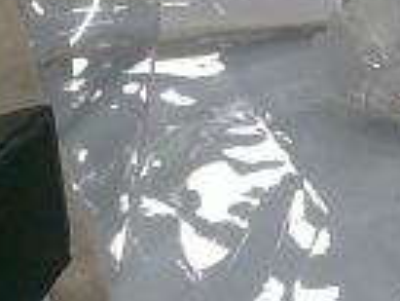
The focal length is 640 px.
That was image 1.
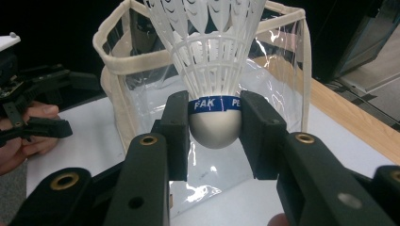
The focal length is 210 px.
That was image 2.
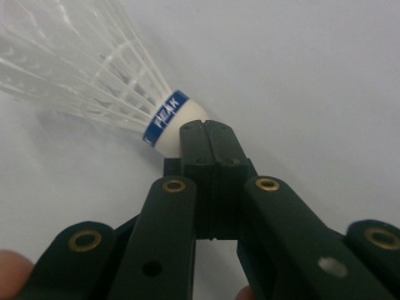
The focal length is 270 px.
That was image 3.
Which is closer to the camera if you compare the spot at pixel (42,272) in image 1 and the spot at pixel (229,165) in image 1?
the spot at pixel (42,272) in image 1
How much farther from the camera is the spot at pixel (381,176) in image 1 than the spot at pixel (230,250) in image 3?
0.155 meters
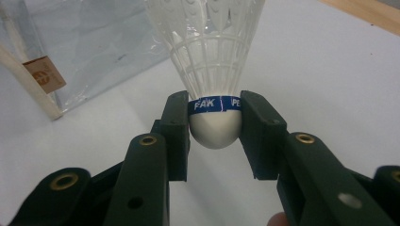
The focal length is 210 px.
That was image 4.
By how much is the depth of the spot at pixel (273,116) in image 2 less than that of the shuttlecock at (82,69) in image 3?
0.021 meters
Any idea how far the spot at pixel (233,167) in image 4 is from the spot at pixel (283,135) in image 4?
roughly 0.093 meters
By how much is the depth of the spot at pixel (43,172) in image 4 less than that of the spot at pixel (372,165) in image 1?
0.101 meters
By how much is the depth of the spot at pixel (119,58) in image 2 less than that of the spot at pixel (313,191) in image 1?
0.127 meters
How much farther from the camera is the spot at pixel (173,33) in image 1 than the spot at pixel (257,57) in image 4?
0.149 meters
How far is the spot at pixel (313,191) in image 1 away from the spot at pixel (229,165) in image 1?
roughly 0.039 meters
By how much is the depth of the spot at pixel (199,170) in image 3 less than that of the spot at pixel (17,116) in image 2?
0.148 meters
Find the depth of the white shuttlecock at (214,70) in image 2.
roughly 0.104 meters
